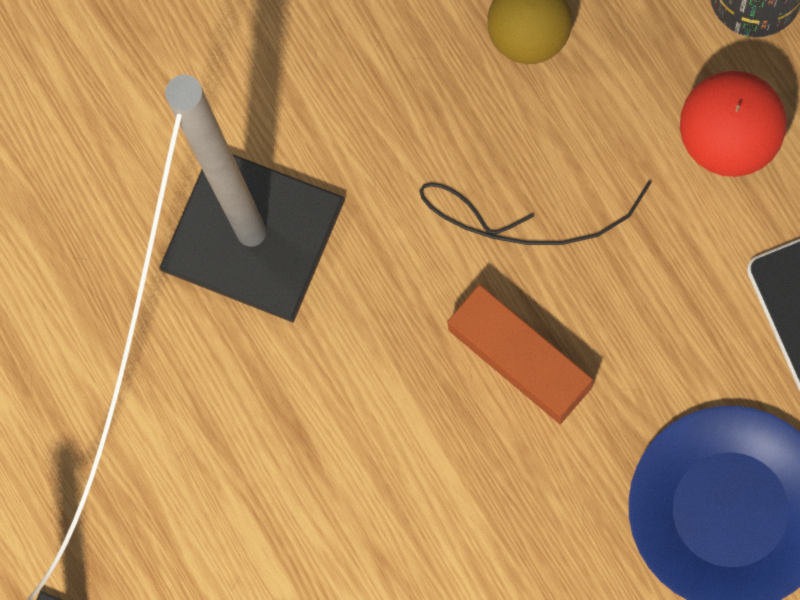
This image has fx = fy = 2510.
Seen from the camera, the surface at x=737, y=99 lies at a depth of 1.91 m.
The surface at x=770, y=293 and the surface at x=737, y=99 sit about 0.15 m from each other.
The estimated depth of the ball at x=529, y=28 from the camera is 1.94 m.
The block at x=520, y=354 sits 1.91 m from the camera.
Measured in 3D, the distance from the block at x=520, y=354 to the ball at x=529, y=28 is 0.25 m.
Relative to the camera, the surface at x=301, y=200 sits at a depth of 1.97 m.
